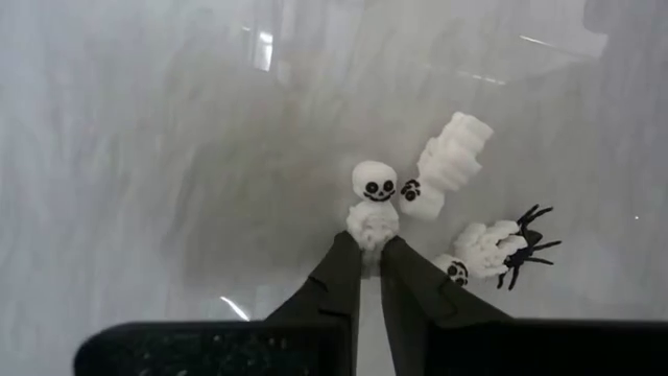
Input: What's the z-distance of the black spider near <523, 256> from the camera in centimetres? Roughly is fine. Answer in a sentence.
Output: The black spider near <523, 256> has a depth from the camera of 12 cm.
Input: What's the z-distance of the skull near <374, 175> from the camera in centimetres? Roughly is fine. Answer in a sentence.
Output: The skull near <374, 175> has a depth from the camera of 9 cm.
Input: Please determine how far apart the skull near <374, 175> and the black spider near <523, 256> are. Report lengths in centimetres. Roughly is fine. Answer in a sentence.
Output: The black spider near <523, 256> lies at a distance from the skull near <374, 175> of about 7 cm.
